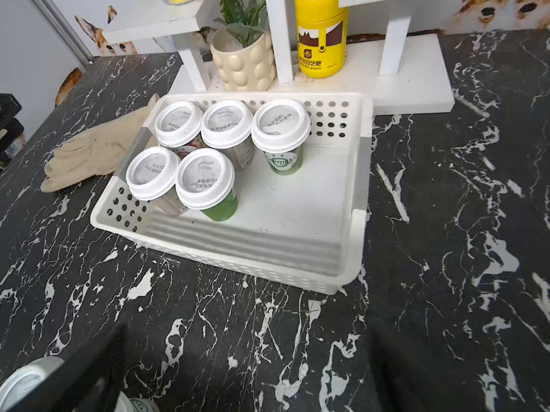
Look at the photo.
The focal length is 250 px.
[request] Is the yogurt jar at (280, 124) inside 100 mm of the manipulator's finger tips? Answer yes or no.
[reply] no
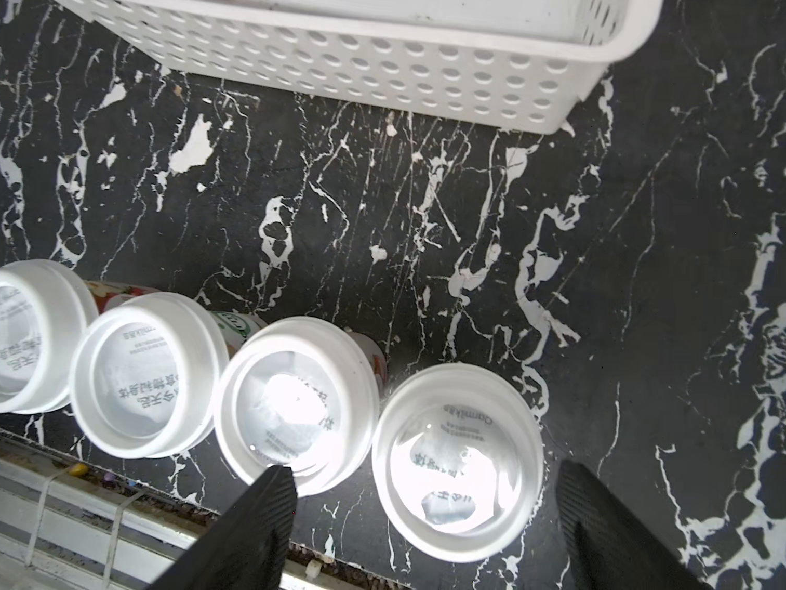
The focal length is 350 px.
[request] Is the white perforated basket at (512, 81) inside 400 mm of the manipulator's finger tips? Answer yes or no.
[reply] yes
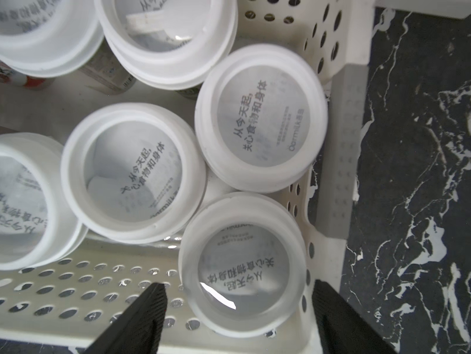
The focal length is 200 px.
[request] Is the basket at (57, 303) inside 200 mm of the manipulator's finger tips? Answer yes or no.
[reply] yes
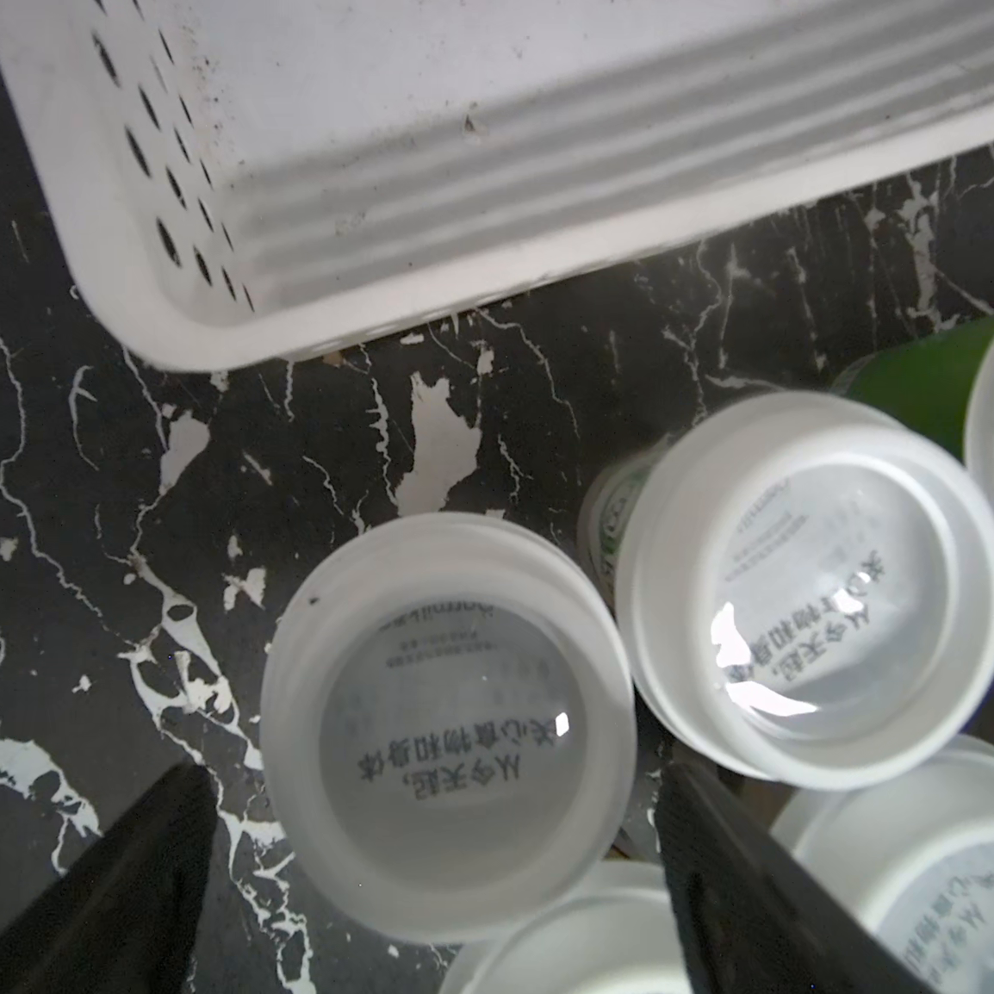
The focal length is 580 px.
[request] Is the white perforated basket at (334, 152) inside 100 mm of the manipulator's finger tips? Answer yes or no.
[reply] no
